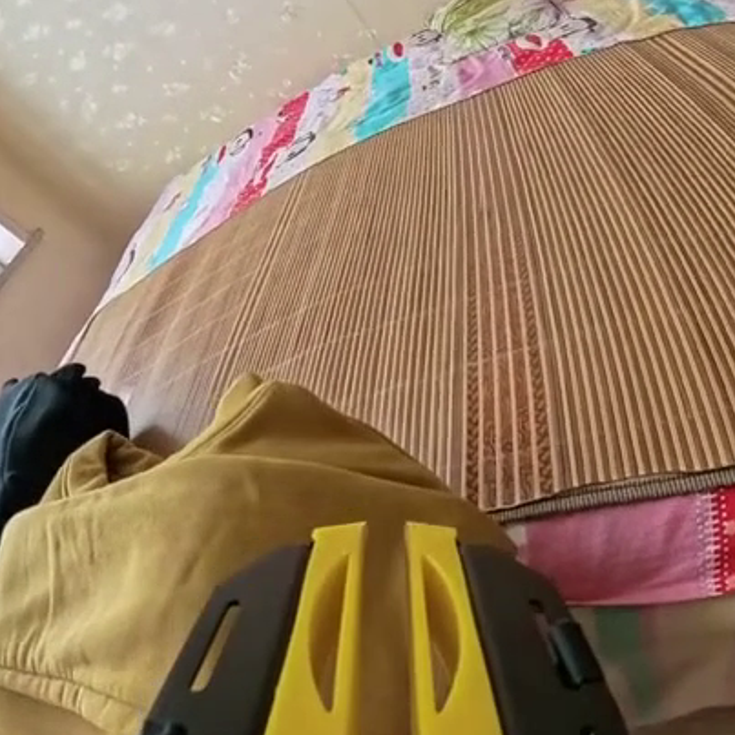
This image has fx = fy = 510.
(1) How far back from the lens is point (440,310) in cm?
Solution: Approximately 52.4 cm.
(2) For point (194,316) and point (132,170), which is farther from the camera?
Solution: Point (132,170).
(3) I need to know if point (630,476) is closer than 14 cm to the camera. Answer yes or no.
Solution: No.
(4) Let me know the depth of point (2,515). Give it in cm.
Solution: Approximately 51.6 cm.
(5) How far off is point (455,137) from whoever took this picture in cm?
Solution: Approximately 83.1 cm.
